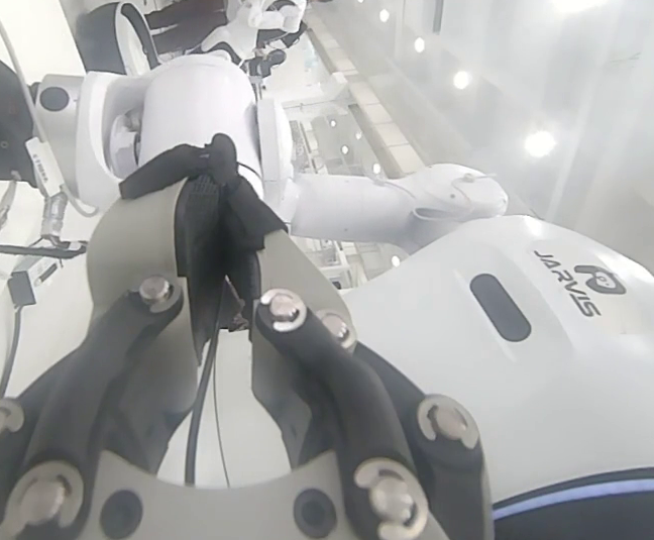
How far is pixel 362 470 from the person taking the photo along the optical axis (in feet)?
0.24

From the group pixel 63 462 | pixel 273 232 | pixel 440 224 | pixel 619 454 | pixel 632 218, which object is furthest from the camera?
pixel 632 218

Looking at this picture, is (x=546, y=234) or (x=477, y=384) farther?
(x=546, y=234)

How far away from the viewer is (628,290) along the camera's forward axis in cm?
42.6

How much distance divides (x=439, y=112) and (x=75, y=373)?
6397 millimetres

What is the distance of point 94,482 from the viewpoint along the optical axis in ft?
0.21

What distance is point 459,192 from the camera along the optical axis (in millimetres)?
612

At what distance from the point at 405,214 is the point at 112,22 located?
205.9cm

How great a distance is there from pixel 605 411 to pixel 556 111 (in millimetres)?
5049

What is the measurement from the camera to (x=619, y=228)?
15.233 feet

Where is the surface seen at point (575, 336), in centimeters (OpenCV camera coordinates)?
(17.7, 4.2, 39.9)

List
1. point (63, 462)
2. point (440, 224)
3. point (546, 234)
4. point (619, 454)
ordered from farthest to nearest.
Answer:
point (440, 224), point (546, 234), point (619, 454), point (63, 462)

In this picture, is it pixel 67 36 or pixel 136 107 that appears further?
pixel 67 36

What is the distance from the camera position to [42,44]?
0.53 metres

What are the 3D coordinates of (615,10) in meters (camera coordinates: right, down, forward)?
(2.322, -2.200, 4.011)

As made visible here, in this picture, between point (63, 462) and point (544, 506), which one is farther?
point (544, 506)

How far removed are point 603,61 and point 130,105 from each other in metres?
4.98

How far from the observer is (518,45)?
15.795 feet

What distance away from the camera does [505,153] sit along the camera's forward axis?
5.37m

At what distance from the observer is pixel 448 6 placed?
5.41m

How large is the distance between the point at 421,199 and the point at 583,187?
4.76 m

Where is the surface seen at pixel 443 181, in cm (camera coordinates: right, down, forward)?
(14.3, -12.3, 62.1)
